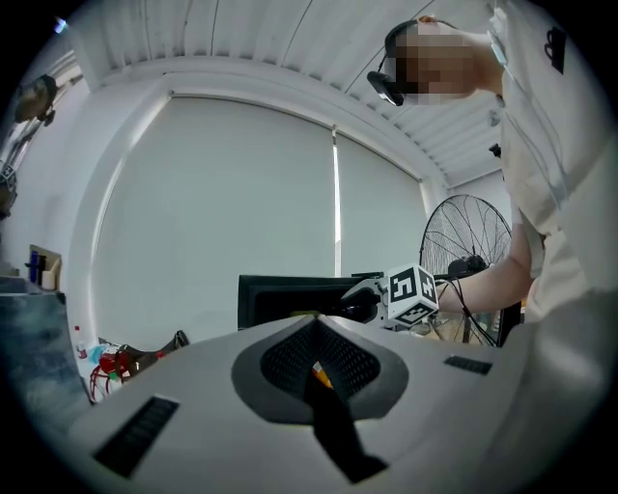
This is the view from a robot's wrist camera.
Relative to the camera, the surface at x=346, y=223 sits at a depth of 1202mm.
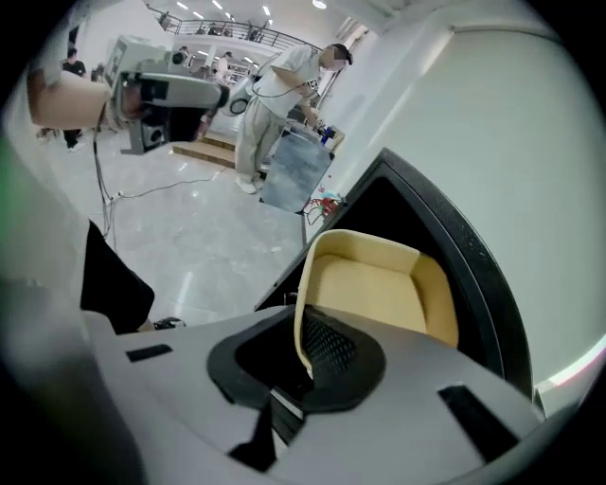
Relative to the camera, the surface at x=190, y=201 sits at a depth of 1173mm.
